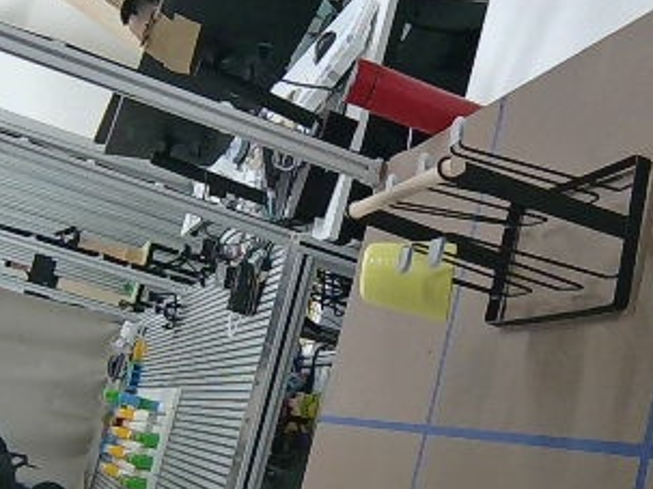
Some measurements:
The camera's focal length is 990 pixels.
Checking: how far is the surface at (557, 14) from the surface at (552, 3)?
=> They're about 3 centimetres apart.
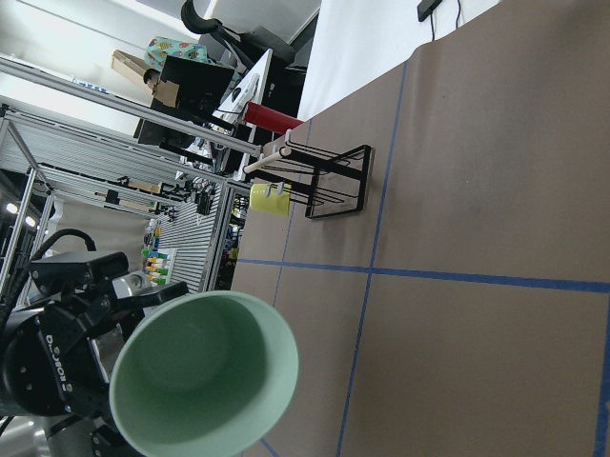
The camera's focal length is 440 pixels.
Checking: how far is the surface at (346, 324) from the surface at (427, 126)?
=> They're about 37 centimetres apart.
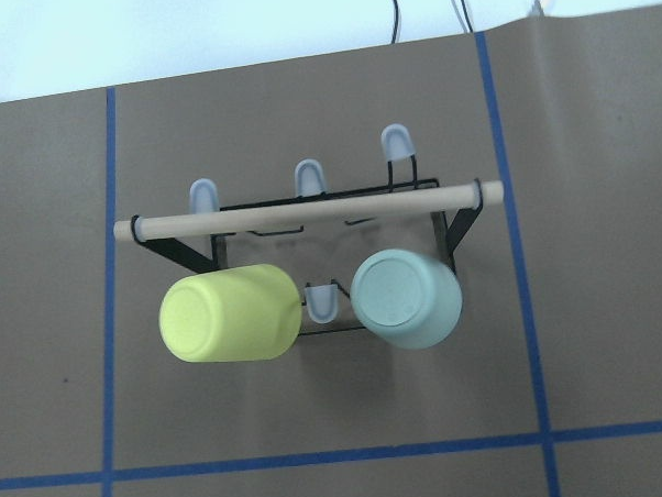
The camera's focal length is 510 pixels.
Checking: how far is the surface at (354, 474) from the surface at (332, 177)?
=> They're about 28 centimetres apart.
